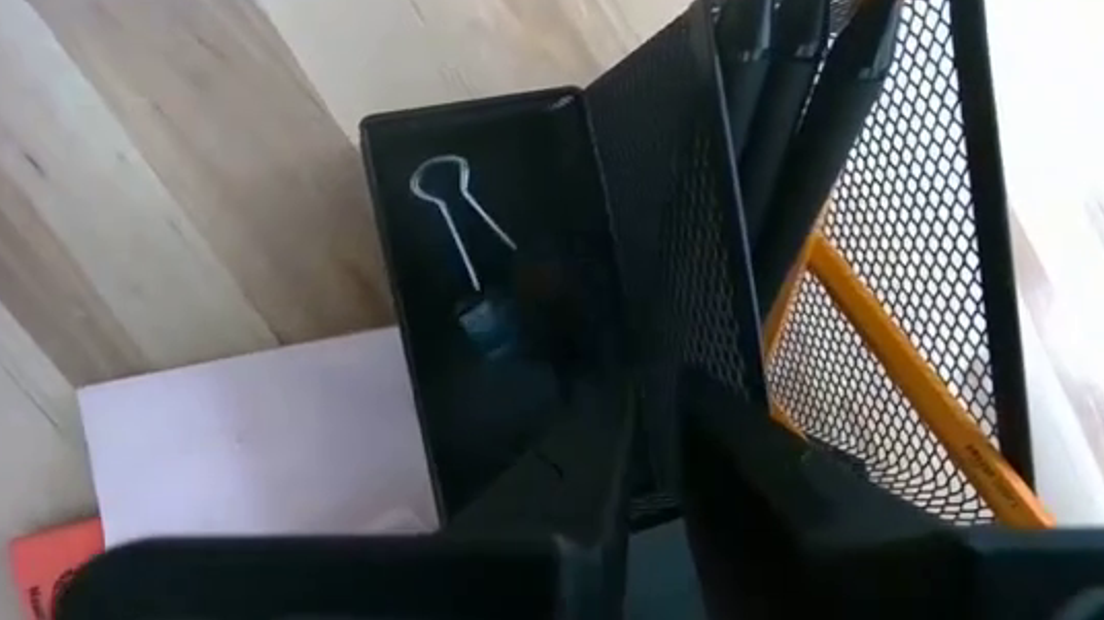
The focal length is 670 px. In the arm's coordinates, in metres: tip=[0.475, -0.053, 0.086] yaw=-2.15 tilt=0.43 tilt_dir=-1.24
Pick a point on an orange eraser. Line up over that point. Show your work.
Orange eraser: pixel (54, 550)
Spot straight below the gripper: (559, 336)
Gap right in the image ≈ -0.117 m
Gap up in the image ≈ -0.046 m
Image right, in the arm's axes = (cos(yaw), sin(yaw)) = (cos(-2.15), sin(-2.15)) = (-0.547, -0.837)
Image up, in the arm's axes = (-sin(yaw), cos(yaw)) = (0.837, -0.547)
Move = gap right * image right + gap up * image up = -0.117 * (-0.547, -0.837) + (-0.046) * (0.837, -0.547) = (0.025, 0.123) m
Goal = tip + move = (0.475, -0.053) + (0.025, 0.123) = (0.500, 0.070) m
Distance to move = sqrt(0.025^2 + 0.123^2) = 0.126 m
Lined up before moving (within 0.02 m)? 0.126 >= 0.02, so no
